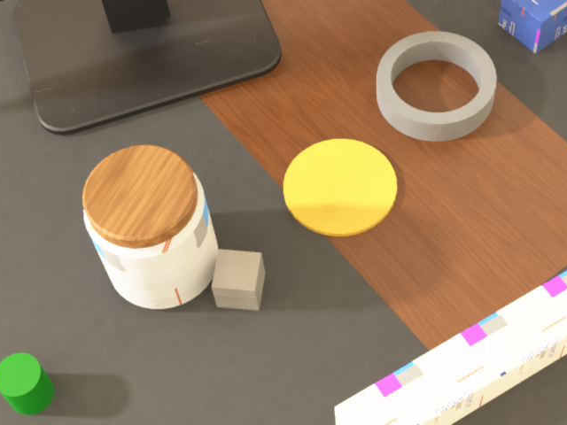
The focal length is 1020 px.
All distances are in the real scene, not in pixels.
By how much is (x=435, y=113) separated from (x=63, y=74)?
32.7 cm

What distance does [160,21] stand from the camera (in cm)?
92.3

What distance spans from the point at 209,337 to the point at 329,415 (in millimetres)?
109

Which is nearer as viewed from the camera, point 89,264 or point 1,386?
point 1,386

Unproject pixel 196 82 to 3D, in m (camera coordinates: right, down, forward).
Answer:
(-0.075, -0.112, 0.883)

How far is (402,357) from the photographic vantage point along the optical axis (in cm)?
74.6

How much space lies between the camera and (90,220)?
0.704 meters

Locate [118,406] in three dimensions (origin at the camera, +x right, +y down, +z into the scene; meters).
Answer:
(-0.120, 0.141, 0.742)

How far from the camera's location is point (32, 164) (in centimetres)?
86.3

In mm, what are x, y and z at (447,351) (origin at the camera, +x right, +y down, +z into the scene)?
(114, 96, 703)

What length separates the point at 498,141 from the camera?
33.04 inches

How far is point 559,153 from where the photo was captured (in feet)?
2.717

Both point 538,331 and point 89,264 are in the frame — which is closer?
point 538,331

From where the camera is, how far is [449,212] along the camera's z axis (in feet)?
2.646

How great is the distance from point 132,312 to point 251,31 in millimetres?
283

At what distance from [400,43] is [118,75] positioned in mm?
247

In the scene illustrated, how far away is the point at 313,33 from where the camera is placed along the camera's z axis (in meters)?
0.916

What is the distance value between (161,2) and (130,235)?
29.4 cm

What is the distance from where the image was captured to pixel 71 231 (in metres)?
0.824

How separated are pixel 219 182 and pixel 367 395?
0.236 m
